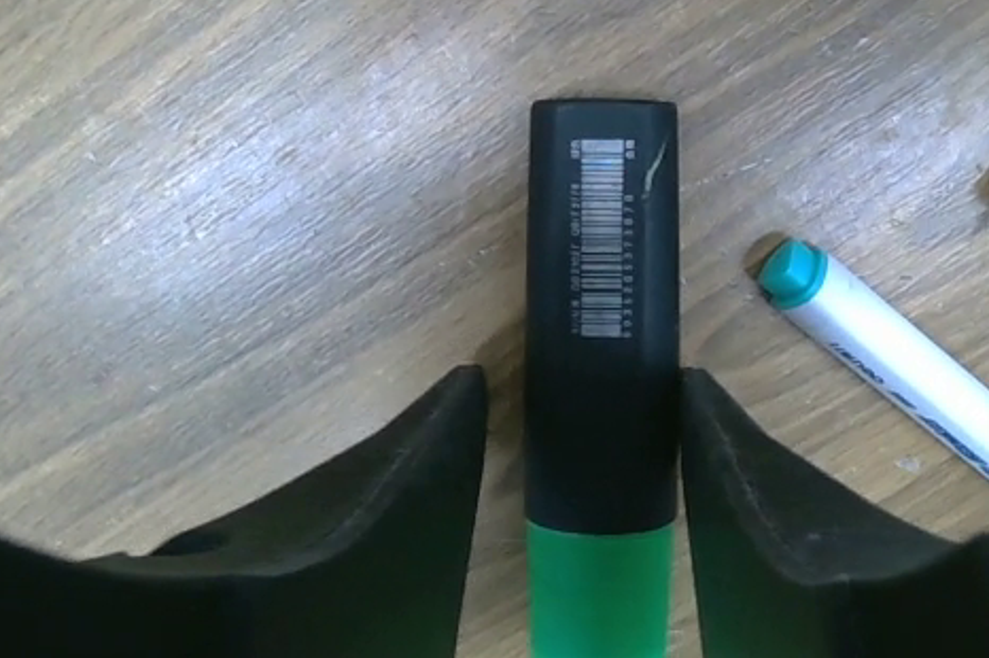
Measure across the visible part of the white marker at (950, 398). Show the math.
Actual span ≈ 1.3 cm
Endpoints: (926, 428), (971, 374)
Span in pixels = √((971 − 926)² + (428 − 374)²) = 70 px
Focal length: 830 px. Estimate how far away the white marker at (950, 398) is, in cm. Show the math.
Distance = focal length × actual span ÷ span in pixels = 830 × 1.3 ÷ 70 = 15.4 cm
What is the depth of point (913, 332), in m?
0.149
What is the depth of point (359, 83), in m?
0.139
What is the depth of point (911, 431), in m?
0.160
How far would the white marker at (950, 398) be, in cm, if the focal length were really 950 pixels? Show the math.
Distance = focal length × actual span ÷ span in pixels = 950 × 1.3 ÷ 70 = 17.6 cm
